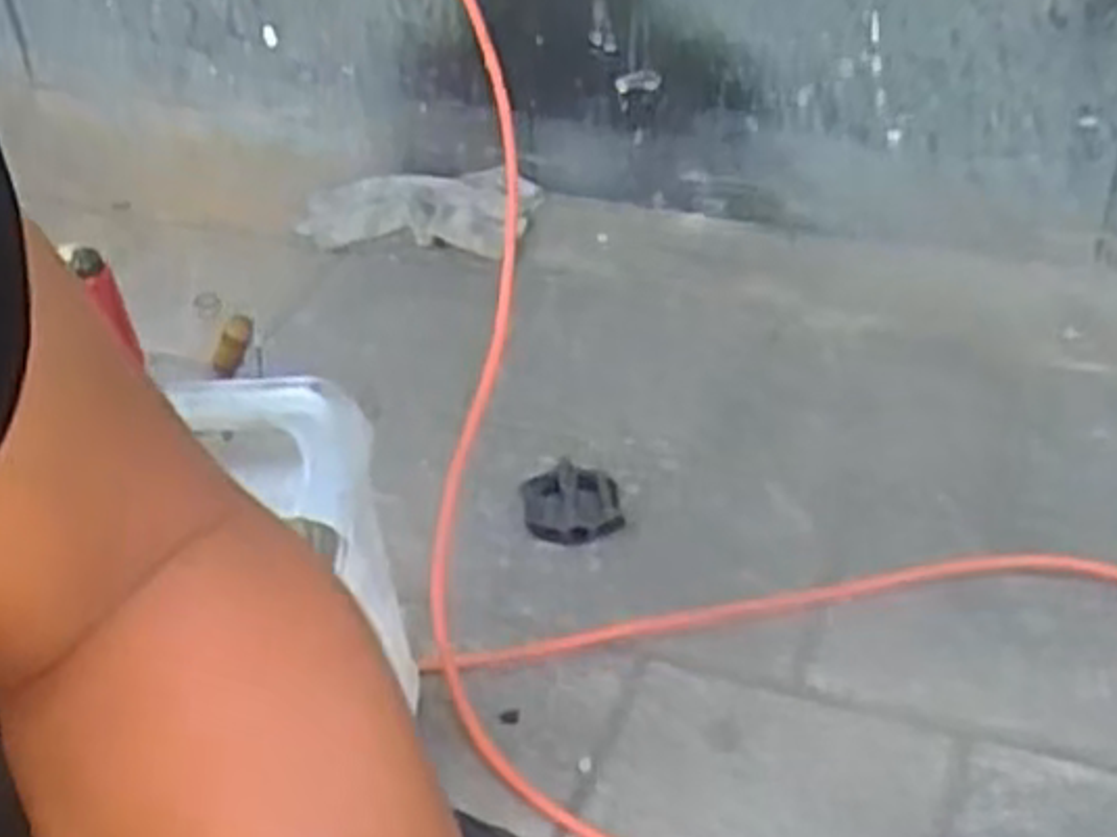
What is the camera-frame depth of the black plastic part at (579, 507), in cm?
121.3
